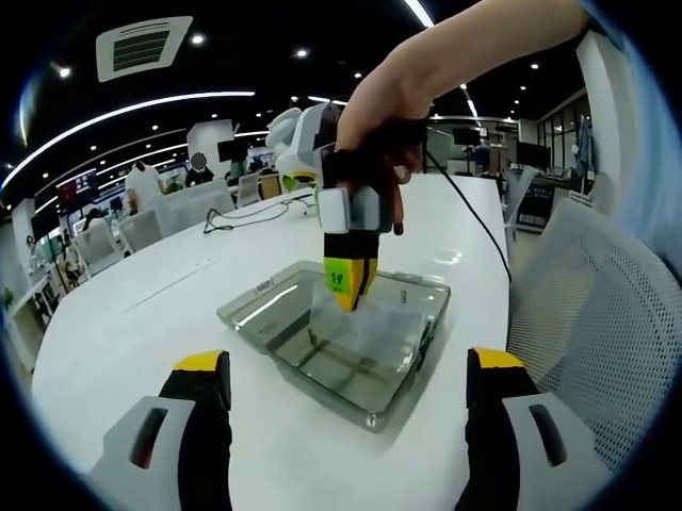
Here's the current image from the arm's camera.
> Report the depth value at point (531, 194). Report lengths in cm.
205 centimetres
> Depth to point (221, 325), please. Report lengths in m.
0.27 metres
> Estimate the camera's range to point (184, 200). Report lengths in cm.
92 centimetres
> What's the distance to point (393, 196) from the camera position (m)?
0.18 metres
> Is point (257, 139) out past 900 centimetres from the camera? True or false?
false
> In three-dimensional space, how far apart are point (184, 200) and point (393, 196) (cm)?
117 centimetres
